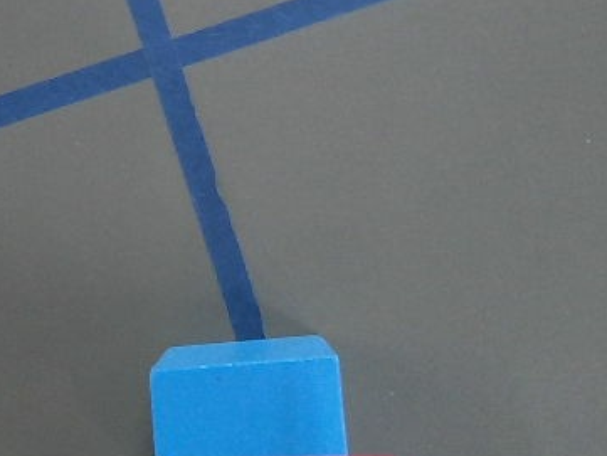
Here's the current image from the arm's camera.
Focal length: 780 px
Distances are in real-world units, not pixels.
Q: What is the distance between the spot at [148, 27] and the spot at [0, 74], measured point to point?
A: Around 5.0 centimetres
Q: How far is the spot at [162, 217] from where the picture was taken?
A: Around 24.6 centimetres
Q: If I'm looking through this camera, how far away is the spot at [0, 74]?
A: Around 24.3 centimetres
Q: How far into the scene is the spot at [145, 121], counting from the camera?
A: Around 24.6 centimetres
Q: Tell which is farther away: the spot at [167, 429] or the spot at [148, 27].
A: The spot at [148, 27]
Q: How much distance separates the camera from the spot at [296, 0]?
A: Around 25.1 centimetres
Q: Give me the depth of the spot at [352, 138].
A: Around 25.1 centimetres
